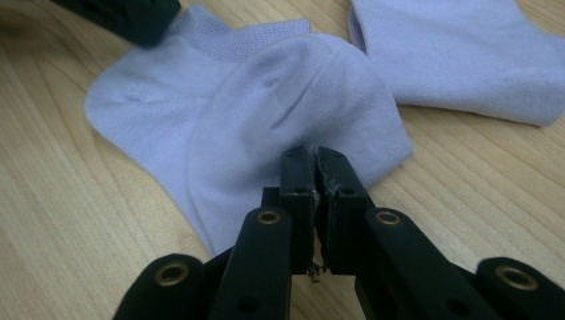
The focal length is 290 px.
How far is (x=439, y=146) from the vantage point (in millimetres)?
122

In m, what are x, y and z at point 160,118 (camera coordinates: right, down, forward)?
(-0.050, -0.017, 0.119)

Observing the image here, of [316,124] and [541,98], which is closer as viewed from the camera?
[316,124]

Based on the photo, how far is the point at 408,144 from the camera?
0.319 ft

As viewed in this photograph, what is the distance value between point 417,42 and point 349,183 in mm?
72

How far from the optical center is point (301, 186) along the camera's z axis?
0.08m

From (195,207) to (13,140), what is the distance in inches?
3.42

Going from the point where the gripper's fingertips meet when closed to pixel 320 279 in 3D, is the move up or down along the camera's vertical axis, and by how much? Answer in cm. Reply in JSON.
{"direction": "down", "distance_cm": 3.5}

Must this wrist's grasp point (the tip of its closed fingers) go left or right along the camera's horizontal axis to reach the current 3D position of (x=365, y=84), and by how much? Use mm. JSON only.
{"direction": "right", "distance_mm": 17}

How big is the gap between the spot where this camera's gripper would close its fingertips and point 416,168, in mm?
47

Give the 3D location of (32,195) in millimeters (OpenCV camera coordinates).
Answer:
(-97, 14, 111)

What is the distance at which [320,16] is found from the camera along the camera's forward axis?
0.474 feet

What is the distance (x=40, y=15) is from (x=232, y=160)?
0.13m

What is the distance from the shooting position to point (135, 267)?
0.10m

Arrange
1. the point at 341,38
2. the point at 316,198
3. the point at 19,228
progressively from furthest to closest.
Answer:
the point at 341,38, the point at 19,228, the point at 316,198

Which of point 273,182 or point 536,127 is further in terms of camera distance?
point 536,127

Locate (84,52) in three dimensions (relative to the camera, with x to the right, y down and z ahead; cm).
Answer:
(-9.2, -5.0, 13.4)

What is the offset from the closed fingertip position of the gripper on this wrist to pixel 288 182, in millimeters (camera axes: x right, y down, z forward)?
(-7, 0, -32)

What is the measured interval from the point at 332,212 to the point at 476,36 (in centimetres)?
10.4

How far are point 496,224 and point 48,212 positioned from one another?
172mm

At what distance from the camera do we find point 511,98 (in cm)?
11.2

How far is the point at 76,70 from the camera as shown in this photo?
13.1 cm

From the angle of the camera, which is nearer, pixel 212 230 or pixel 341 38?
pixel 212 230

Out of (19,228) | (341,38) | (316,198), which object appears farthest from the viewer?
(341,38)

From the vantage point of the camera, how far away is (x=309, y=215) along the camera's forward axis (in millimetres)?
75

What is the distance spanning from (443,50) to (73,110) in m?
0.15

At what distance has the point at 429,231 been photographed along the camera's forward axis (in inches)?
4.35
